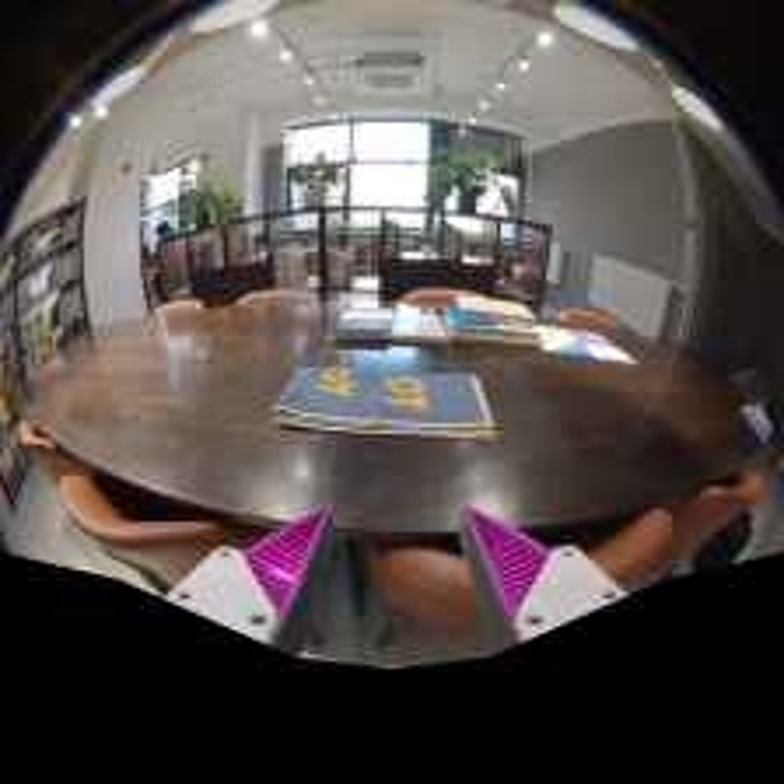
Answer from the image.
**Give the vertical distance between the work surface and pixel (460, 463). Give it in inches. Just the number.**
0.0

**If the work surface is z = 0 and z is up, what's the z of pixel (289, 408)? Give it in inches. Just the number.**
0.8

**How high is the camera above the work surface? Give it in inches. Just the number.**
12.3

